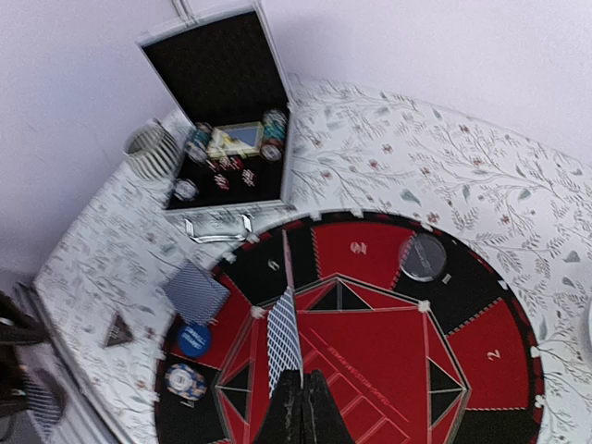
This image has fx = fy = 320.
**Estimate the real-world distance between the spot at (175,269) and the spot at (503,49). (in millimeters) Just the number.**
594

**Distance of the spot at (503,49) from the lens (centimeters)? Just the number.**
34.9

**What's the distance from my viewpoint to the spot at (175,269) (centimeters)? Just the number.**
44.6

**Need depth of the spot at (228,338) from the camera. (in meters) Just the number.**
0.371

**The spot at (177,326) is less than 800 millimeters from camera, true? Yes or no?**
yes

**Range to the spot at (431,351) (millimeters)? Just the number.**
309

